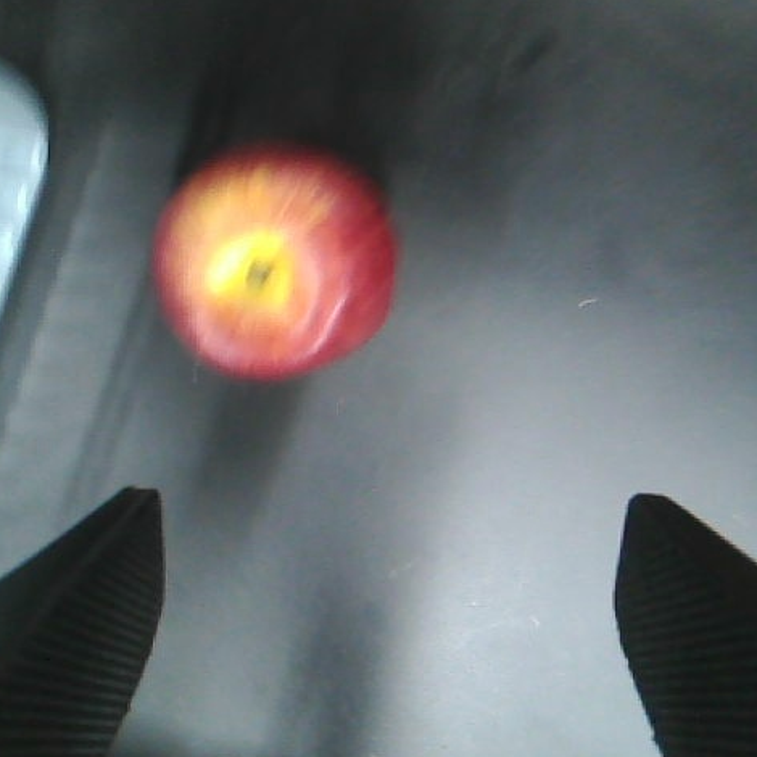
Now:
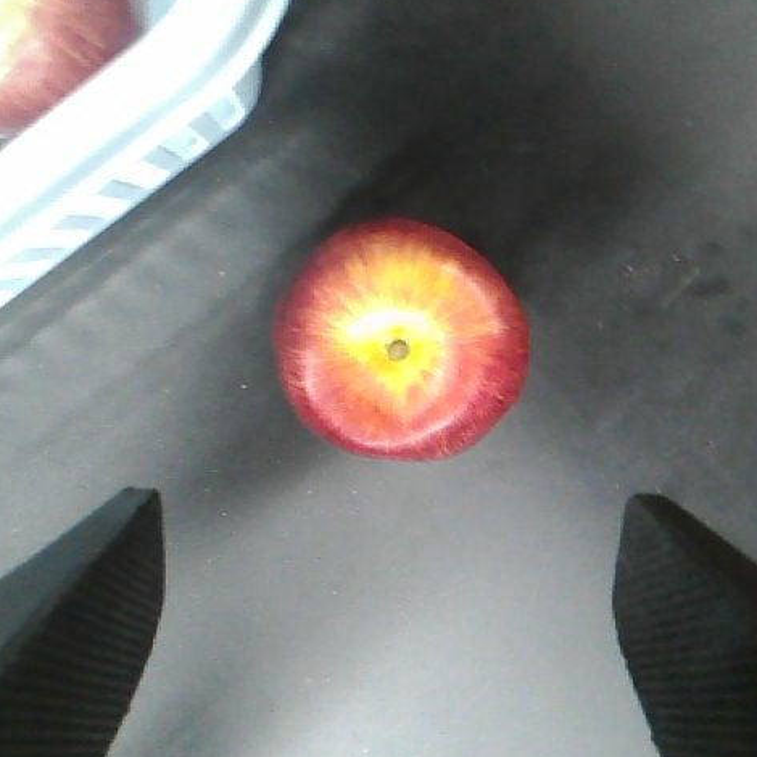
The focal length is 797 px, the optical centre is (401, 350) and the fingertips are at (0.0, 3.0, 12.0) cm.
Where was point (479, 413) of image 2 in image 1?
[360, 281]
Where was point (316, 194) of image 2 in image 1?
[151, 177]
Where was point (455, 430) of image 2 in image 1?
[349, 310]
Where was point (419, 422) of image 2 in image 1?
[317, 321]
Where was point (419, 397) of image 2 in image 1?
[305, 298]
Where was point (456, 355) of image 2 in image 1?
[310, 244]
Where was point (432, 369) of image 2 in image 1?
[299, 269]
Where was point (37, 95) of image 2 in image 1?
out of view
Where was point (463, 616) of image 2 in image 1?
[488, 452]
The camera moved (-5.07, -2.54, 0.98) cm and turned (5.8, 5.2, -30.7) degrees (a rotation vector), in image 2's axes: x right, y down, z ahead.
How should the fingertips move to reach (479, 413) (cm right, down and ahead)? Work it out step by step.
In image 1: (360, 281)
Lens distortion: small
Without the rotation = (360, 281) rotated by (-5.8, -5.2, 30.7) degrees = (311, 328)
Shift in x = 311 − 479 = -168 px
Pixels from centre = 311 − 401 = -90 px
Depth = (focal length × move right − pixels from centre × move ahead) / shift = (797 × (-5.07) − (-90) × 0.98) / (-168) = (-4040.79 − (-88.2)) / (-168) = -3952.59 / (-168) = 23.5 cm
Right of the camera = (x − centre x) × depth / focal length = (479 − 401) × 23.5 / 797 = 2.3 cm
Down from the camera = (y − centre y) × depth / focal length = (413 − 350) × 23.5 / 797 = 1.9 cm
Offset = (right, down, depth) − fingertips = (2.3, 1.9, 23.5) − (0.0, 3.0, 12.0) = (2.3, -1.1, 11.5) cm
Between the fingers? no
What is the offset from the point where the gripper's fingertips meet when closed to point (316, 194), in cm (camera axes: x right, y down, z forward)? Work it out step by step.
In image 1: (151, 177)
Lens distortion: small
Without the rotation = (151, 177) rotated by (-5.8, -5.2, 30.7) degrees = (184, 131)
Shift in x = 184 − 316 = -132 px
Pixels from centre = 184 − 401 = -217 px
Depth = (focal length × move right − pixels from centre × move ahead) / shift = (797 × (-5.07) − (-217) × 0.98) / (-132) = (-4040.79 − (-212.66)) / (-132) = -3828.13 / (-132) = 29.0 cm
Right of the camera = (x − centre x) × depth / focal length = (316 − 401) × 29.0 / 797 = -3.1 cm
Down from the camera = (y − centre y) × depth / focal length = (194 − 350) × 29.0 / 797 = -5.7 cm
Offset = (right, down, depth) − fingertips = (-3.1, -5.7, 29.0) − (0.0, 3.0, 12.0) = (-3.1, -8.7, 17.0) cm
Between the fingers? no
